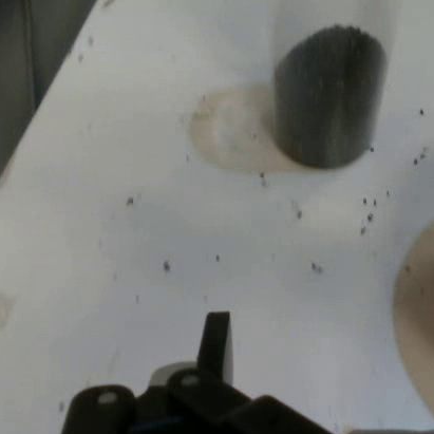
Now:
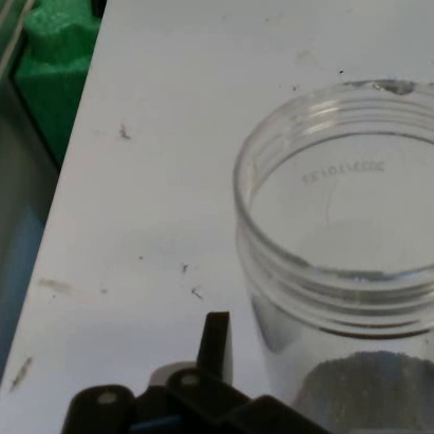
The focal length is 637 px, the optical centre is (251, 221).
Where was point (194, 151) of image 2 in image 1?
out of view
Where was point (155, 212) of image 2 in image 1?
out of view
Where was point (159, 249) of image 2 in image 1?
out of view
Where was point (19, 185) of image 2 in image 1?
out of view
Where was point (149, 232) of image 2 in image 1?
out of view
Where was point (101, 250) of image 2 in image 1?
out of view
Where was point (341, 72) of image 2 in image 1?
out of view
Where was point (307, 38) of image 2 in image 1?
out of view
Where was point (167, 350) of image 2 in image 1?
[213, 14]
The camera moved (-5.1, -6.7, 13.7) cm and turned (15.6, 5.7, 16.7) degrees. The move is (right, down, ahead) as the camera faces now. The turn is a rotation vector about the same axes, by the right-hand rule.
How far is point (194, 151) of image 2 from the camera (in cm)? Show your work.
Match in image 1: out of view, so can't triangulate
Depth by eye ≈ 42.1 cm
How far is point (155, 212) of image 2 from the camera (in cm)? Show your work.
Match in image 1: out of view, so can't triangulate
Depth by eye ≈ 39.0 cm
